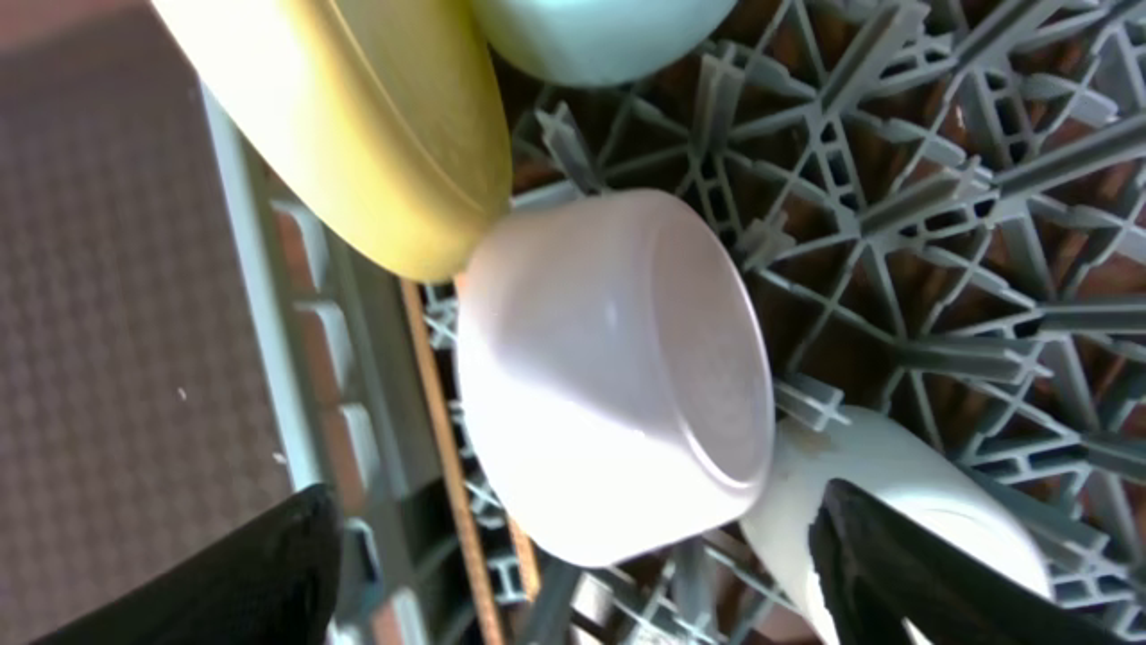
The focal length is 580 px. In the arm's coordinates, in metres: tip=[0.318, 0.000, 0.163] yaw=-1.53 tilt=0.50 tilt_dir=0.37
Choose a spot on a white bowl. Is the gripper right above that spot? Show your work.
White bowl: pixel (615, 378)
Where the gripper would land: (600, 474)
Gap right in the image ≈ 0.003 m
Gap up in the image ≈ 0.023 m
Image right, in the arm's axes = (cos(yaw), sin(yaw)) = (cos(-1.53), sin(-1.53)) = (0.041, -0.999)
Image up, in the arm's axes = (-sin(yaw), cos(yaw)) = (0.999, 0.041)
Move = gap right × image right + gap up × image up = 0.003 × (0.041, -0.999) + 0.023 × (0.999, 0.041) = (0.023, -0.002) m
Goal = tip + move = (0.318, 0.000) + (0.023, -0.002) = (0.341, -0.002) m
Length of the move = √(0.023² + (-0.002)²) = 0.023 m
Lined up (within 0.02 m)? 0.023 ≥ 0.02, so no
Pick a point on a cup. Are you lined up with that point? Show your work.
Cup: pixel (869, 454)
Where the gripper would land: (600, 474)
Gap right in the image ≈ 0.073 m
Gap up in the image ≈ 0.000 m
Image right, in the arm's axes = (cos(yaw), sin(yaw)) = (cos(-1.53), sin(-1.53)) = (0.041, -0.999)
Image up, in the arm's axes = (-sin(yaw), cos(yaw)) = (0.999, 0.041)
Move = gap right × image right + gap up × image up = 0.073 × (0.041, -0.999) + 0.000 × (0.999, 0.041) = (0.003, -0.073) m
Goal = tip + move = (0.318, 0.000) + (0.003, -0.073) = (0.321, -0.073) m
Length of the move = √(0.003² + (-0.073)²) = 0.073 m
Lined up (within 0.02 m)? 0.073 ≥ 0.02, so no
